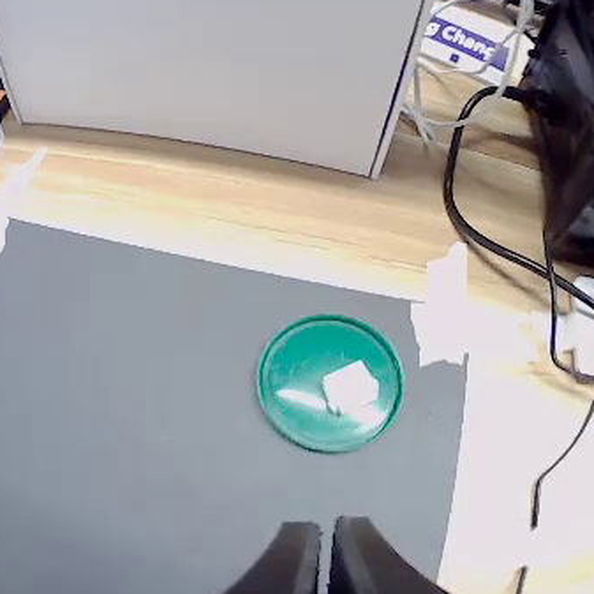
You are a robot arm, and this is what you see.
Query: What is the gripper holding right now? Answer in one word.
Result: Nothing
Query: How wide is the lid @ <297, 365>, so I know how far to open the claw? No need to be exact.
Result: It measures about 86 millimeters.
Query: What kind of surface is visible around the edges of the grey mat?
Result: A light wood-grain tabletop
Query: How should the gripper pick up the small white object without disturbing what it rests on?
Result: Grip it gently by its sides from above and lift it straight up.
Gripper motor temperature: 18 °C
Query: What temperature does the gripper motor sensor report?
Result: 18 °C
